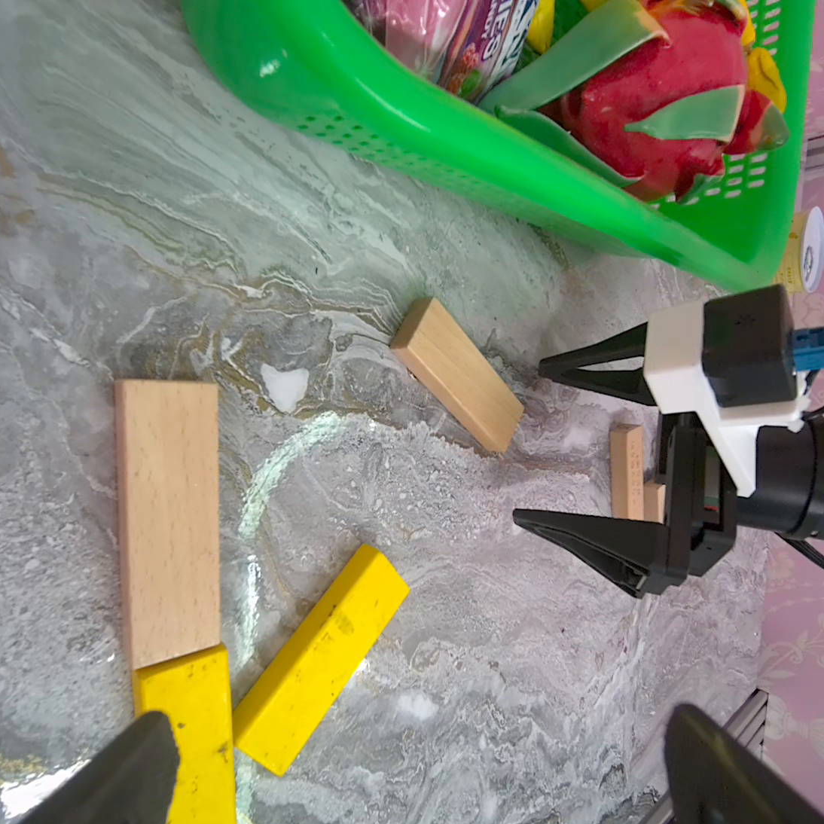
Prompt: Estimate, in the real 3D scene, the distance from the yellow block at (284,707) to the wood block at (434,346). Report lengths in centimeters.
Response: My estimate is 16.1 cm.

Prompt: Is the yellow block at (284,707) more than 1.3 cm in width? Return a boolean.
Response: true

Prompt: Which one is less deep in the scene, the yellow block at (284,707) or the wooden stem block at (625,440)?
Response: The yellow block.

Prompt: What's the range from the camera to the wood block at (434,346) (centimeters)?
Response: Looks like 24.2 cm.

